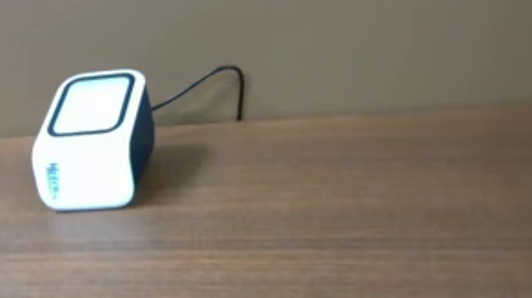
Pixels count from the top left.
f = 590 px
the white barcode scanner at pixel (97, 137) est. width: 10.3 cm
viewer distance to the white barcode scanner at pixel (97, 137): 50.4 cm
